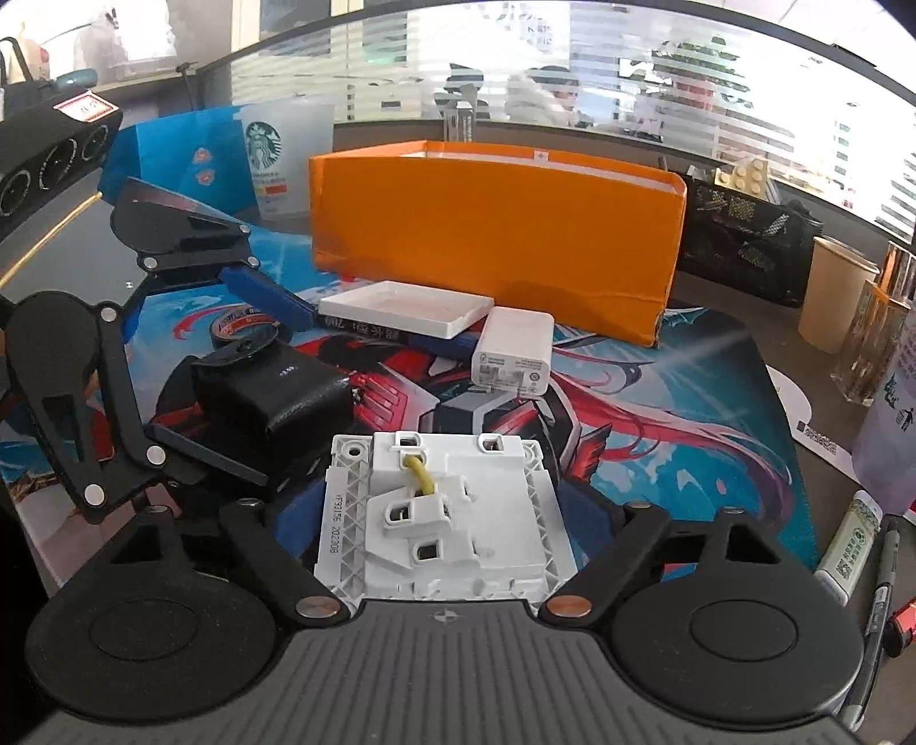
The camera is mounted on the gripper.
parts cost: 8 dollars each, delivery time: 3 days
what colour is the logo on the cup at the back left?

the logo is green.

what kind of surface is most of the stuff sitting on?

it's a dark desk with a colourful illustrated mat spread over it.

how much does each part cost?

8 dollars

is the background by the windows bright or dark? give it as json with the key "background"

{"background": "bright"}

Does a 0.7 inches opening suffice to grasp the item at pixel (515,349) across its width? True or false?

False

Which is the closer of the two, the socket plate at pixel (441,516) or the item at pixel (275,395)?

The socket plate

